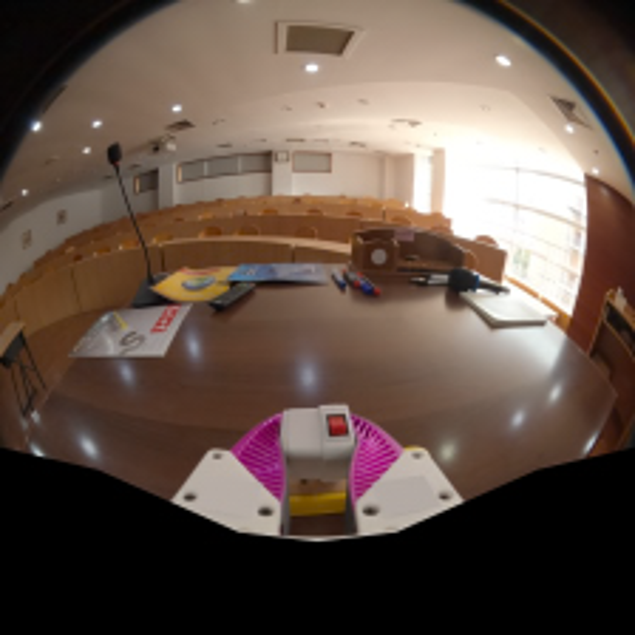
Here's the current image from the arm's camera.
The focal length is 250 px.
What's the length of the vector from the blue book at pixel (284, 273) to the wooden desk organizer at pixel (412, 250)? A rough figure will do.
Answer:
467 mm
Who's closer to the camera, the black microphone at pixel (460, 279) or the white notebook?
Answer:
the white notebook
